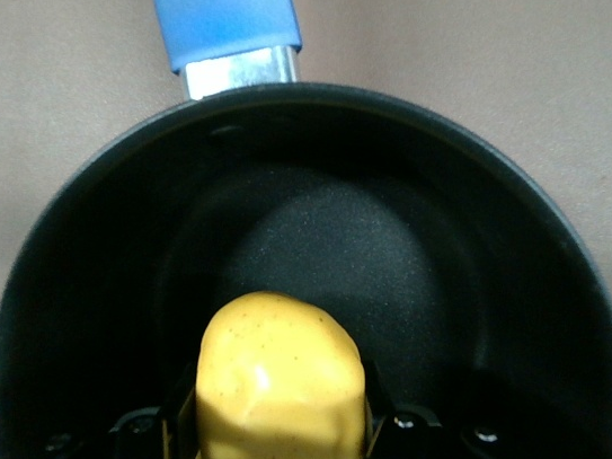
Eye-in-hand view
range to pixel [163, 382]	19.3 centimetres
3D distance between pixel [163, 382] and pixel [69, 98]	13.9 centimetres
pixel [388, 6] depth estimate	18.6 centimetres
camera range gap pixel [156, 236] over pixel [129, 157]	7.2 centimetres
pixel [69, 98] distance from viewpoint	20.5 centimetres
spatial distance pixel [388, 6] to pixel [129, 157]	13.6 centimetres
